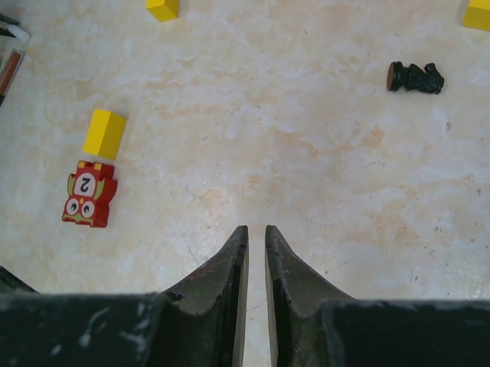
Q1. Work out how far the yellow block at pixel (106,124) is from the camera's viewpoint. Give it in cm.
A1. 35.5

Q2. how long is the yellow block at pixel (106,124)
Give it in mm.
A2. 49

